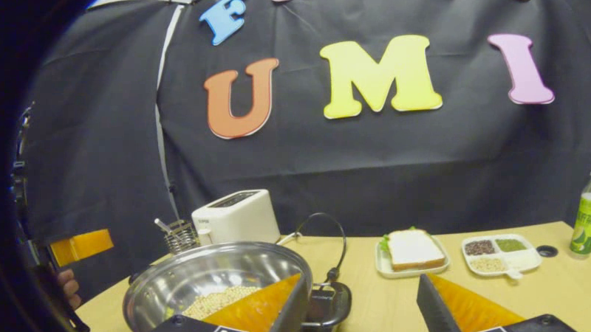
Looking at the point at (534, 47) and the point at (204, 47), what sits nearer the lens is the point at (534, 47).
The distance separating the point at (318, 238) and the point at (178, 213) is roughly 53.9 centimeters.
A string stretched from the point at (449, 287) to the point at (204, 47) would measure 102.8 centimeters.
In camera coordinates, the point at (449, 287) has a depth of 9.3 centimeters.
